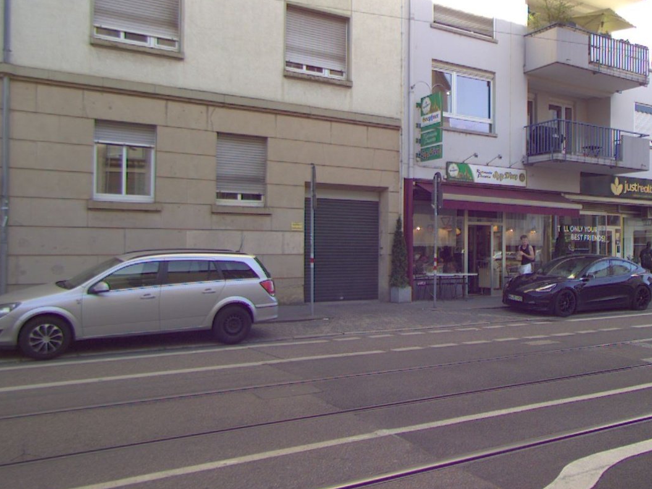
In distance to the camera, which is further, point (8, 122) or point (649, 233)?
point (649, 233)

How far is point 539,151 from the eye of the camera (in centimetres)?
1747

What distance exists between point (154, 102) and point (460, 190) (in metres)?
7.89

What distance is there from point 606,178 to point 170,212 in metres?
14.4

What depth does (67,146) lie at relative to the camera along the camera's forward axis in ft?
43.7

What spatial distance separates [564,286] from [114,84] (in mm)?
10938

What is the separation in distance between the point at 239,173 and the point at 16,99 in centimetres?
454

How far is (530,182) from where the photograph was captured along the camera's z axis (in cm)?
1856

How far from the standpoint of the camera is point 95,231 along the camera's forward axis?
13.6 meters

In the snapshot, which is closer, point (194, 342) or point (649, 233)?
point (194, 342)

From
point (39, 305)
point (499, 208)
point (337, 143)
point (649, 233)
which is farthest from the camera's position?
point (649, 233)

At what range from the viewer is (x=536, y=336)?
962 cm

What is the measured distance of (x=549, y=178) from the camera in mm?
18887

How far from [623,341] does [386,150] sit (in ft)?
29.6

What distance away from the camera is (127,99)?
45.1 feet

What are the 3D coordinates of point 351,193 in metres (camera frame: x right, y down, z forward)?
(0.71, -1.30, 16.33)

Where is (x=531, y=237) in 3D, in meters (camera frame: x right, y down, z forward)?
(6.88, -0.22, 19.61)

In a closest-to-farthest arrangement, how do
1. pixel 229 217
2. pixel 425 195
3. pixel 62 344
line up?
pixel 62 344, pixel 229 217, pixel 425 195

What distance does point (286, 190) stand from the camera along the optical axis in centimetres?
1522

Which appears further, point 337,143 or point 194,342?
point 337,143

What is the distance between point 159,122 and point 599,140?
48.4ft

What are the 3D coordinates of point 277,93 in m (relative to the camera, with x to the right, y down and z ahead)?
(-1.13, -3.52, 15.13)

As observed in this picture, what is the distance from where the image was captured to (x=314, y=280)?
1592 cm
